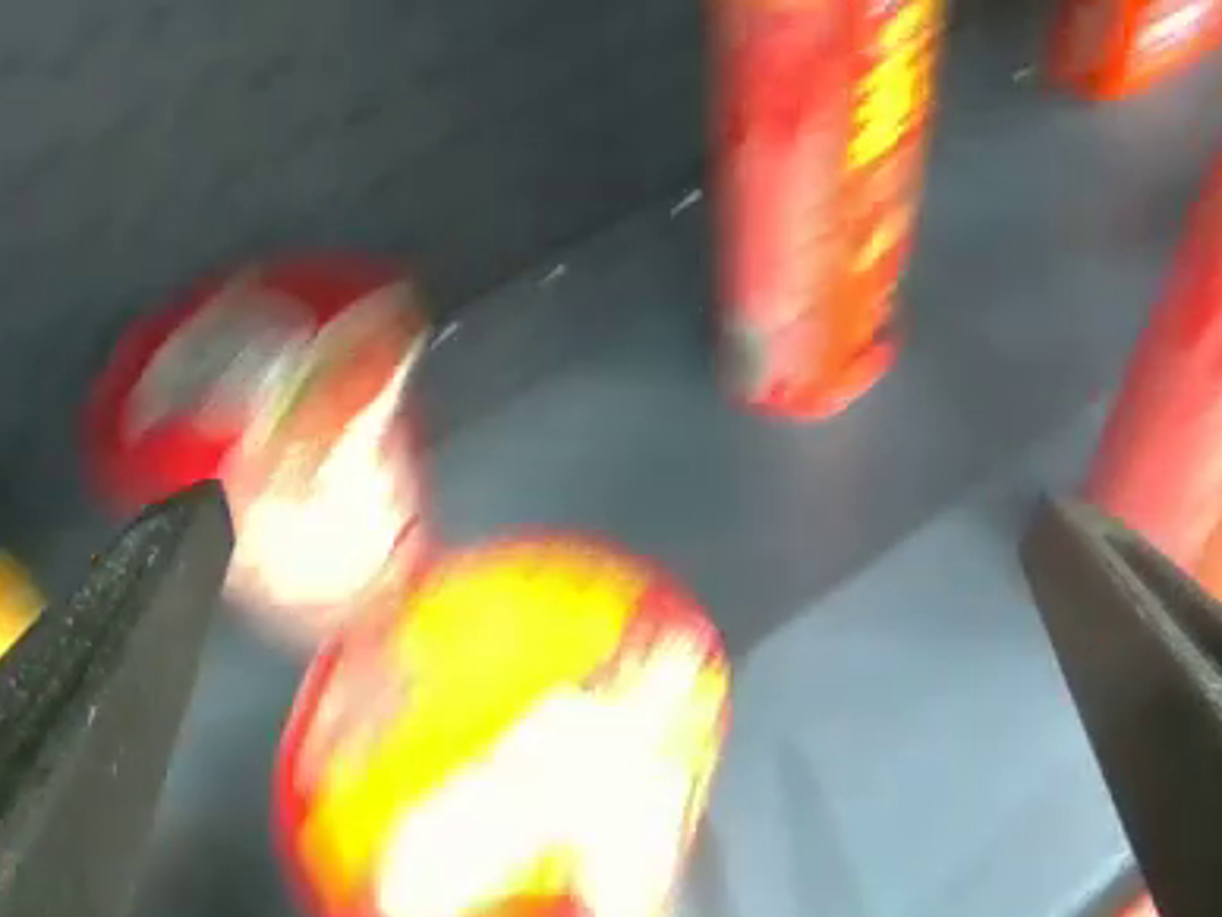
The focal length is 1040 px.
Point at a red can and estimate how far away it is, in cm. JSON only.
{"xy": [829, 61], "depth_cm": 31.7}
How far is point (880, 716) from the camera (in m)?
0.32
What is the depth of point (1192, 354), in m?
0.26
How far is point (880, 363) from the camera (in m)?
0.41
